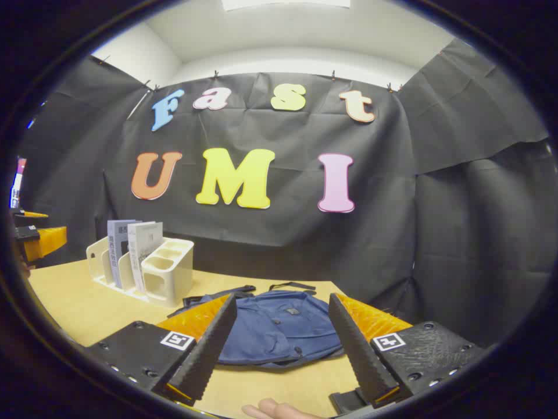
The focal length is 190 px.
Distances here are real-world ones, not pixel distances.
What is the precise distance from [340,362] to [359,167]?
0.820 metres

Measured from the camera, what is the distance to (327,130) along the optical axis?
0.866m

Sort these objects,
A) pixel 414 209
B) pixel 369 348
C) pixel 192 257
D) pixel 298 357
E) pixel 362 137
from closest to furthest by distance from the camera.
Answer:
1. pixel 369 348
2. pixel 298 357
3. pixel 192 257
4. pixel 414 209
5. pixel 362 137

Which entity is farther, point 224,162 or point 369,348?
point 224,162

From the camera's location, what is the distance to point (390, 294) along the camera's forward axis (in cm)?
72.8

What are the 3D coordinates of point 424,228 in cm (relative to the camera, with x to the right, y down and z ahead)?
(64.9, 7.7, 67.1)

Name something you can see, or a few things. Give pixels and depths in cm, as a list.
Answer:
- flat blue fabric schoolbag (278, 329): 32.1 cm
- bookshelf (168, 273): 38.8 cm

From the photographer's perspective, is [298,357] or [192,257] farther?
[192,257]

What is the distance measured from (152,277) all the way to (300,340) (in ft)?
1.310

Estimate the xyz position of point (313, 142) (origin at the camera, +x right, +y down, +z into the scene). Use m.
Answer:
(0.165, -0.372, 0.865)

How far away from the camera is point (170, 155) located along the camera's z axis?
876 mm

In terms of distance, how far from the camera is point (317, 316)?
0.390 metres

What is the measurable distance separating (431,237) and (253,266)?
0.809 meters

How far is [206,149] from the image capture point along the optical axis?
878mm

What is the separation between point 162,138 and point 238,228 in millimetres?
756

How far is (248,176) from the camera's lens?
2.778 feet

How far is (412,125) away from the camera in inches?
29.44

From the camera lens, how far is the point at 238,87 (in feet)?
3.077
